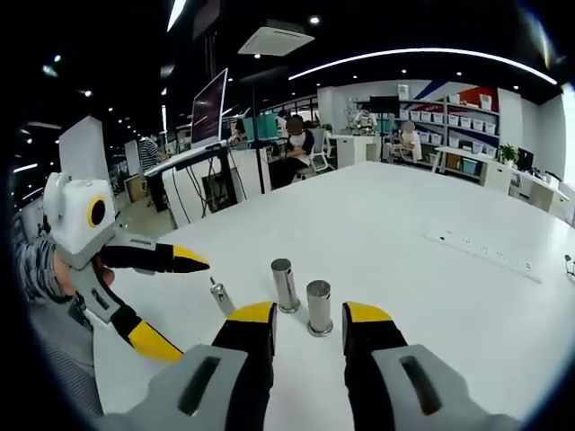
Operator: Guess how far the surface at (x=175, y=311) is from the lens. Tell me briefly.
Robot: Along the camera's viewing axis, the surface at (x=175, y=311) is 19cm out.
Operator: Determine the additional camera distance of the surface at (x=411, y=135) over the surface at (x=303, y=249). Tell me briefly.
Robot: Subtracting the depth of the surface at (x=303, y=249) from that of the surface at (x=411, y=135) gives 278cm.
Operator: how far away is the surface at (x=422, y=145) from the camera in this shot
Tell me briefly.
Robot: The distance between the lens and the surface at (x=422, y=145) is 375cm.
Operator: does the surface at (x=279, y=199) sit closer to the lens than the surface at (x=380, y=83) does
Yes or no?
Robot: Yes
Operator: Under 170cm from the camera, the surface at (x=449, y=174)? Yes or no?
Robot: No
